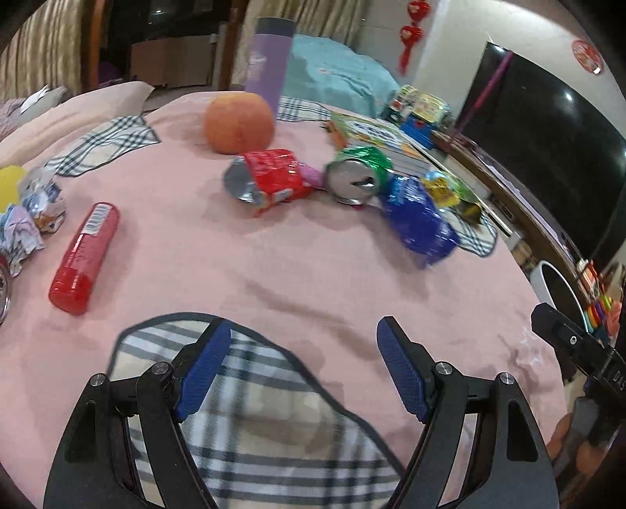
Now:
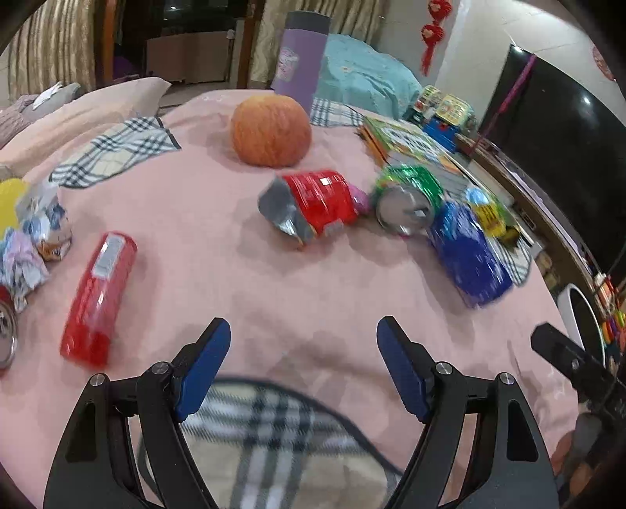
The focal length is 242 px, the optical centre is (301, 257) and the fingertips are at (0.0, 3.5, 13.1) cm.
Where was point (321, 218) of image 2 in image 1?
[273, 186]
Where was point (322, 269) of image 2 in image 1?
[275, 231]
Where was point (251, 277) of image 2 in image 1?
[213, 238]
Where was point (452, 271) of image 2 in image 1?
[401, 235]
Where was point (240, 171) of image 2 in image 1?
[210, 158]
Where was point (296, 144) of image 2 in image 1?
[260, 134]
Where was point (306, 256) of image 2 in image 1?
[262, 221]
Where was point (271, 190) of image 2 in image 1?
[232, 168]
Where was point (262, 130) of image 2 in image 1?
[229, 123]
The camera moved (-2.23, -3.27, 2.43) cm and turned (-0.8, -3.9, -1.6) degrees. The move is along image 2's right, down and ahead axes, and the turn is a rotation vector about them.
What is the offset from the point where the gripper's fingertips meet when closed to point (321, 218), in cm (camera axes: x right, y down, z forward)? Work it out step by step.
In image 1: (273, 186)
Lens distortion: small
Without the rotation = (273, 186) rotated by (0.8, 3.9, 1.6) degrees = (292, 182)
Parallax in y = 182 − 218 = -36 px
Pixels from centre = 182 − 257 = -75 px
Depth = (focal length × move down − pixels from centre × move ahead) ÷ parallax = (242 × (-3.27) − (-75) × 2.43) ÷ (-36) = (-791.34 − (-182.25)) ÷ (-36) = -609.09 ÷ (-36) = 16.9 cm
Right of the camera = (x − centre x) × depth ÷ focal length = (321 − 301) × 16.9 ÷ 242 = 1.4 cm
Down from the camera = (y − centre y) × depth ÷ focal length = (218 − 257) × 16.9 ÷ 242 = -2.7 cm
From the fingertips = (right, down, depth) − fingertips = (1.4, -2.7, 16.9) − (0.0, 3.5, 13.1) = (1.4, -6.2, 3.8) cm
Between the fingers? no
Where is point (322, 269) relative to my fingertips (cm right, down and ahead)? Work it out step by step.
In image 1: (275, 231)
Lens distortion: small
Without the rotation = (275, 231) rotated by (0.8, 3.9, 1.6) degrees = (292, 227)
Parallax in y = 227 − 269 = -42 px
Pixels from centre = 227 − 257 = -30 px
Depth = (focal length × move down − pixels from centre × move ahead) ÷ parallax = (242 × (-3.27) − (-30) × 2.43) ÷ (-42) = (-791.34 − (-72.9)) ÷ (-42) = -718.44 ÷ (-42) = 17.1 cm
Right of the camera = (x − centre x) × depth ÷ focal length = (322 − 301) × 17.1 ÷ 242 = 1.5 cm
Down from the camera = (y − centre y) × depth ÷ focal length = (269 − 257) × 17.1 ÷ 242 = 0.8 cm
From the fingertips = (right, down, depth) − fingertips = (1.5, 0.8, 17.1) − (0.0, 3.5, 13.1) = (1.5, -2.7, 4.0) cm
Between the fingers? no
